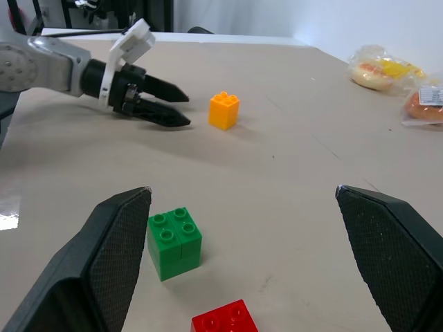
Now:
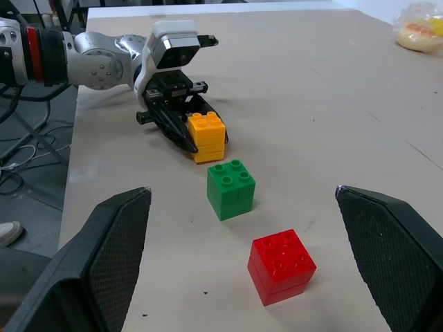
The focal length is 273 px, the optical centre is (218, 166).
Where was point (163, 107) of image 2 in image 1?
moved
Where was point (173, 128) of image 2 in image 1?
moved
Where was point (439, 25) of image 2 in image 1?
[389, 67]
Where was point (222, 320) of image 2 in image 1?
out of view
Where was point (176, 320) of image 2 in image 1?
out of view
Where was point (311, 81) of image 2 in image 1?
[271, 112]
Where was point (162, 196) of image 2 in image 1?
hidden
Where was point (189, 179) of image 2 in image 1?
hidden
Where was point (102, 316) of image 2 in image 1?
on the gripper
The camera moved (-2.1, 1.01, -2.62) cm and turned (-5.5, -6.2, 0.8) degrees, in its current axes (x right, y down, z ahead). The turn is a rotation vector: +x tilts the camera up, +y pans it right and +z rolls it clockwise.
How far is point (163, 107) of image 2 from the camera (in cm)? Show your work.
Match in image 1: it moved, so can't triangulate
Depth ≈ 28.6 cm
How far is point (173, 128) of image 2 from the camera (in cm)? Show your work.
Match in image 1: it moved, so can't triangulate
Depth ≈ 27.5 cm
